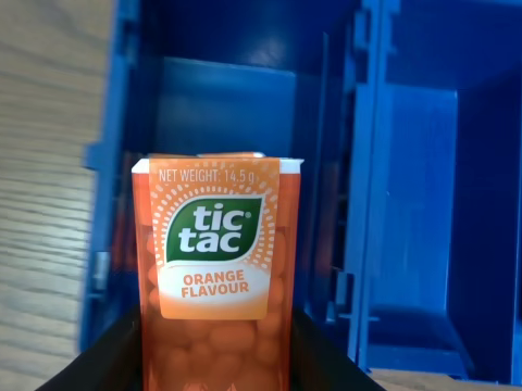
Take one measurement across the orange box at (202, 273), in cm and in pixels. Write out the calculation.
Actual size ≈ 3.7 cm
Endpoints: (139, 273), (293, 273)
Size in the image = 293 - 139 = 154 px
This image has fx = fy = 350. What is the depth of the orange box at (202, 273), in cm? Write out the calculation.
Depth = focal length * actual size / size in the image = 350 * 3.7 / 154 = 8.4 cm
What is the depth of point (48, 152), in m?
0.205
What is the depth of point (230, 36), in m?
0.185
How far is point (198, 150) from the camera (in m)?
0.209
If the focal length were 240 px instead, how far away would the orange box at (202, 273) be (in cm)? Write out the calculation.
Depth = focal length * actual size / size in the image = 240 * 3.7 / 154 = 5.8 cm
